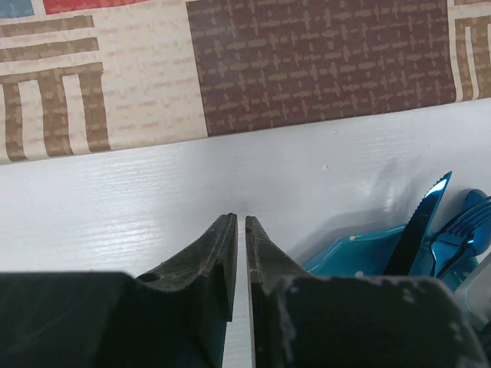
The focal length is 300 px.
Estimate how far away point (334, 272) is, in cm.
22.7
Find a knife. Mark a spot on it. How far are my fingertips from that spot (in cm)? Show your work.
Where the fingertips would meet: pixel (236, 221), depth ≈ 15.0 cm
Knife: pixel (400, 264), depth ≈ 22.5 cm
Ahead = object depth − fingertip depth = 22.5 − 15.0 = 7.5 cm
Right of the fingertips ≈ 12.3 cm
Down from the fingertips ≈ 4.1 cm
Total distance = √(ahead² + right² + down²) = √(7.5² + 12.3² + 4.1²) = 15.0 cm
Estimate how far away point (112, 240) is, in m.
0.206
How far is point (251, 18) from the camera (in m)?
0.193
